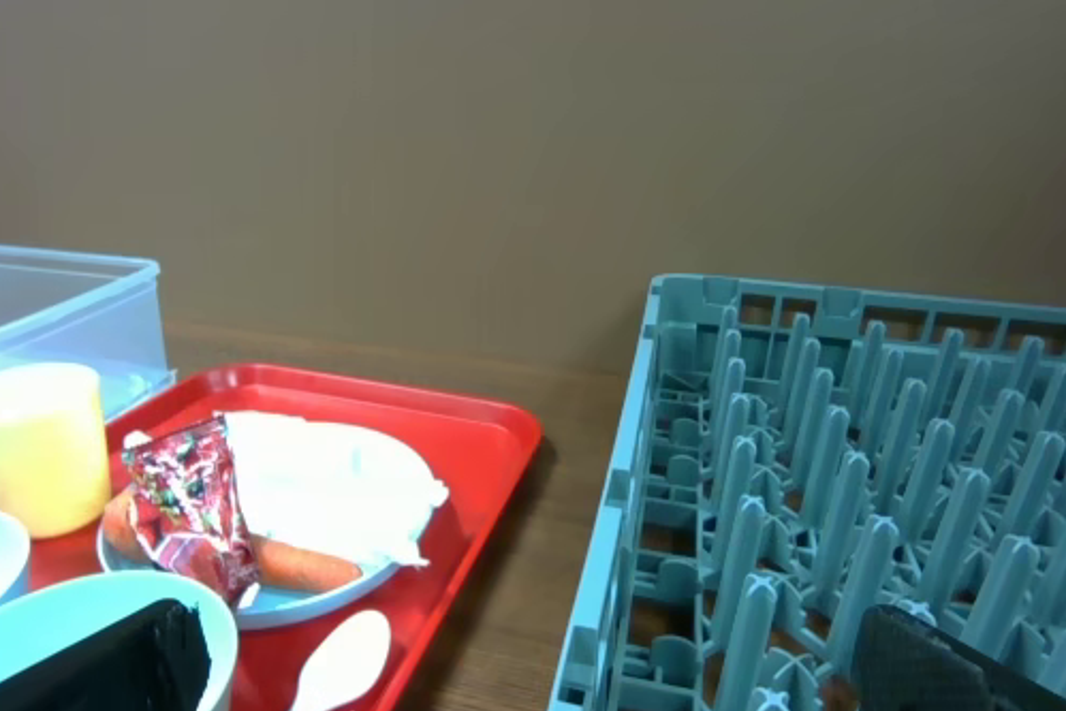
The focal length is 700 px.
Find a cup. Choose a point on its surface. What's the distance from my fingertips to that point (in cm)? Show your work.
Where the fingertips would meet: pixel (523, 637), depth ~ 9.5 cm
Cup: pixel (22, 415), depth ~ 36.8 cm
Ahead = object depth - fingertip depth = 36.8 - 9.5 = 27.3 cm
Right of the fingertips ~ -26.9 cm
Down from the fingertips ~ -1.7 cm
Total distance = sqrt(ahead**2 + right**2 + down**2) = sqrt(27.3**2 + (-26.9)**2 + (-1.7)**2) = 38.4 cm
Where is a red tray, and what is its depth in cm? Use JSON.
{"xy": [477, 436], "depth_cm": 52.2}
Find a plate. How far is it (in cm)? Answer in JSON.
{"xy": [283, 607], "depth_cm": 33.0}
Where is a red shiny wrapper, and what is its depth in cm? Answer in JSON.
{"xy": [186, 515], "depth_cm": 35.6}
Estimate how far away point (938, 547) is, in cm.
34.0
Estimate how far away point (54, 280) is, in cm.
57.6
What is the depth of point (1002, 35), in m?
0.466
